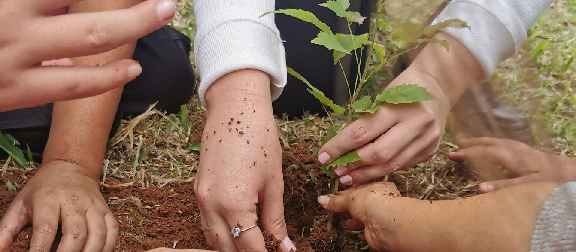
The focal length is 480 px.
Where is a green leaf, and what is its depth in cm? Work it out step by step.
Pixel: (304, 18)
Opposite edges: (264, 13), (333, 33)
Size in pixels = √((333 - 264)² + (33 - 13)²) = 72 px
Real size ≈ 5.5 cm
Depth = focal length × real size / size in pixels = 480 × 5.5 / 72 = 36.7 cm
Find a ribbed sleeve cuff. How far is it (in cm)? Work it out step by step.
Pixel: (240, 48)
Opposite edges: (195, 45), (284, 49)
Size in pixels = √((284 - 195)² + (49 - 45)²) = 89 px
Real size ≈ 9.0 cm
Depth = focal length × real size / size in pixels = 480 × 9.0 / 89 = 48.5 cm
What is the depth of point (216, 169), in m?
0.42
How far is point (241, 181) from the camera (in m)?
0.41
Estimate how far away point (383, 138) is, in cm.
43.5
